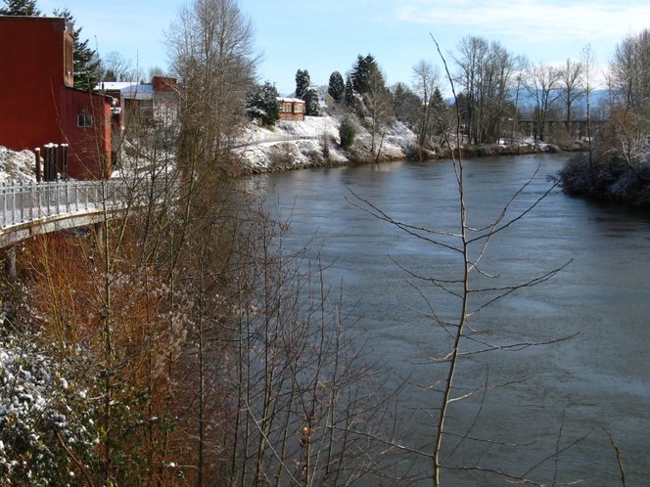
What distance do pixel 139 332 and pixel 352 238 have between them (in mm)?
19183

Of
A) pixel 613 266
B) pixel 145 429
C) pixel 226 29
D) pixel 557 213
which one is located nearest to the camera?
pixel 145 429

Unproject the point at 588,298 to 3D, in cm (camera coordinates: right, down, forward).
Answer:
(629, 132, 2230)

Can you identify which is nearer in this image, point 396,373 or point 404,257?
point 396,373

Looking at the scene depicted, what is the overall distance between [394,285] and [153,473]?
13043 millimetres

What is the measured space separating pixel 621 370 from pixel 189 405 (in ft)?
27.4

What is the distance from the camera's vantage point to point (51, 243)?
17.8 meters

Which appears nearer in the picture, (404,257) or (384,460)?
(384,460)

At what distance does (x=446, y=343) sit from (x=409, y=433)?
4894mm

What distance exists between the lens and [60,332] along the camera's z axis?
1213cm

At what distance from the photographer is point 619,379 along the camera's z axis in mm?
15887

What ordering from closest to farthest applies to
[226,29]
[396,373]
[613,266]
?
1. [396,373]
2. [613,266]
3. [226,29]

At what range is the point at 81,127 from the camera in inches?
1291

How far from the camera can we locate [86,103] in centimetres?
3366

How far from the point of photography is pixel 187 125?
70.5ft

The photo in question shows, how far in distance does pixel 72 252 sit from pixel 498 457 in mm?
9362

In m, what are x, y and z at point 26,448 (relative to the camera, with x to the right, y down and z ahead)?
(-3.22, 2.22, 9.76)

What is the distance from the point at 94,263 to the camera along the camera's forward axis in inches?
538

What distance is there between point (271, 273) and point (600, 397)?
5794 millimetres

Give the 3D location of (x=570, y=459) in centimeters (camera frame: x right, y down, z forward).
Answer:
(326, 288, 1245)

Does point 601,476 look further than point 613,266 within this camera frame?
No

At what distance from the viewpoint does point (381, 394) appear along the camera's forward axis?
13.6 meters

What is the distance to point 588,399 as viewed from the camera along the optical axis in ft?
48.2
